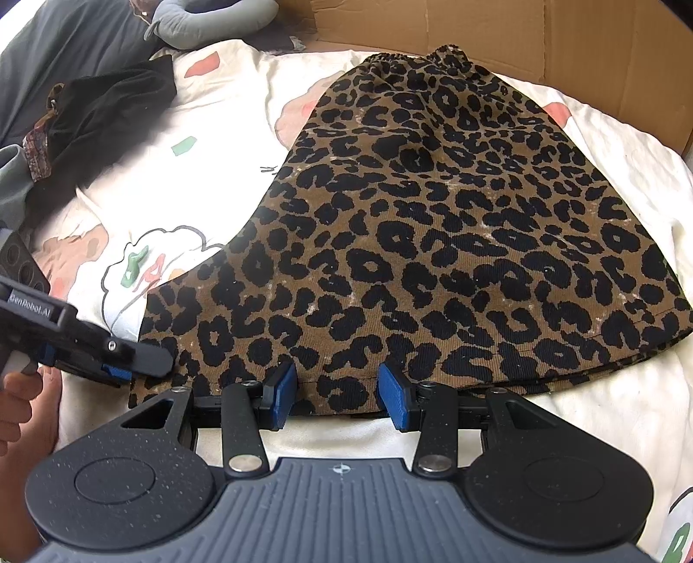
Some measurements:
Has the point at (263, 327) got more than 40 centimeters of space between it and the camera? (yes/no)
No
Does the gap between the lens and the point at (351, 404) exceed 7 centimeters? (yes/no)
Yes
Find the depth of the point at (465, 328). Use centimetres. Tell me briefly.
From the lens, the point at (465, 328) is about 17.2 centimeters away.
